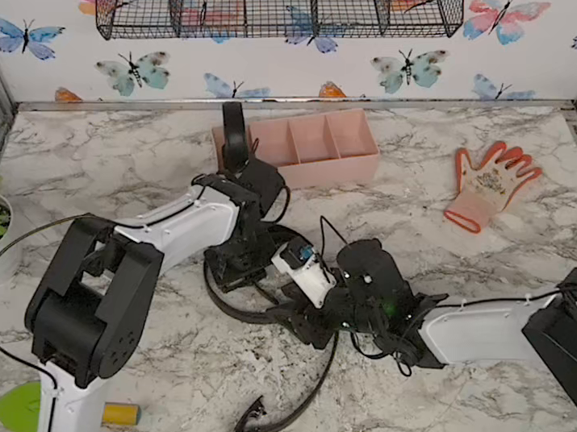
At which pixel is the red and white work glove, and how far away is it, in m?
(483, 189), 1.091 m
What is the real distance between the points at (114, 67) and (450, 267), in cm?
74.1
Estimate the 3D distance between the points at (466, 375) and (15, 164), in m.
0.868
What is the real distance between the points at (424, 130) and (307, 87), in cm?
25.4
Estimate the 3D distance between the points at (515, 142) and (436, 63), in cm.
21.7
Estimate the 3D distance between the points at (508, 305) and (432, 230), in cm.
46.7
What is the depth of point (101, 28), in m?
0.919
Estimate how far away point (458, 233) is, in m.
1.045
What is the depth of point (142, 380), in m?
0.884
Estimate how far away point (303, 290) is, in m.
0.812
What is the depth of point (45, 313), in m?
0.551
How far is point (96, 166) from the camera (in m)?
1.141
